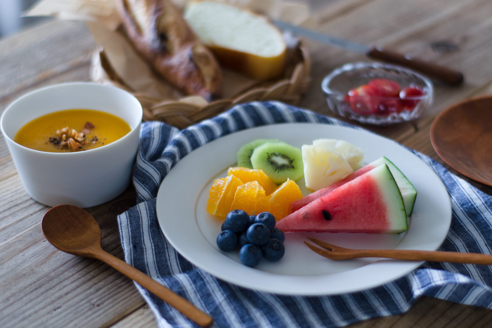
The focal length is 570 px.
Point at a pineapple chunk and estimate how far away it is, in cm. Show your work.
Pixel: (323, 167)
Endpoints: (302, 159), (348, 175)
Apparent span = sqrt((348 - 302)^2 + (175 - 159)^2) = 49 px
Real span ≈ 4.2 cm
Distance from the camera = focal length * real span / apparent span = 570 * 4.2 / 49 = 48.9 cm
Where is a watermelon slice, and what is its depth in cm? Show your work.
Pixel: (353, 208)
Endpoints: (275, 226), (401, 197)
Apparent span = sqrt((401 - 275)^2 + (226 - 197)^2) = 129 px
Real span ≈ 10.6 cm
Distance from the camera = focal length * real span / apparent span = 570 * 10.6 / 129 = 46.8 cm
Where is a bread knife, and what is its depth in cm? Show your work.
Pixel: (378, 54)
Endpoints: (272, 21), (463, 78)
Apparent span = sqrt((463 - 272)^2 + (78 - 21)^2) = 199 px
Real span ≈ 25.0 cm
Distance from the camera = focal length * real span / apparent span = 570 * 25.0 / 199 = 71.6 cm
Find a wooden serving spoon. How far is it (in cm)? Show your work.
Pixel: (88, 245)
Endpoints: (45, 213), (210, 324)
Apparent span = sqrt((210 - 45)^2 + (324 - 213)^2) = 199 px
Real span ≈ 15.7 cm
Distance from the camera = focal length * real span / apparent span = 570 * 15.7 / 199 = 45.0 cm
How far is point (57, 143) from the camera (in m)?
0.50
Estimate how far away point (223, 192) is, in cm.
48.1
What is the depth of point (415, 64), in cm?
70.0
